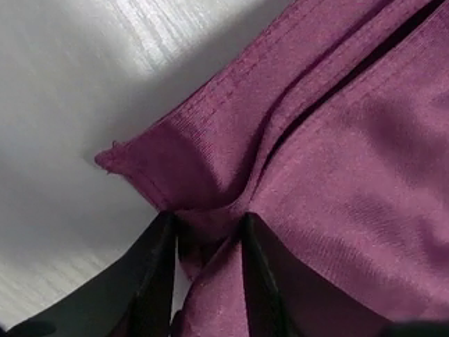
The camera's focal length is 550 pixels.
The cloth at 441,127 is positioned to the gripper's right.
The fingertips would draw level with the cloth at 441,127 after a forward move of 3 cm.
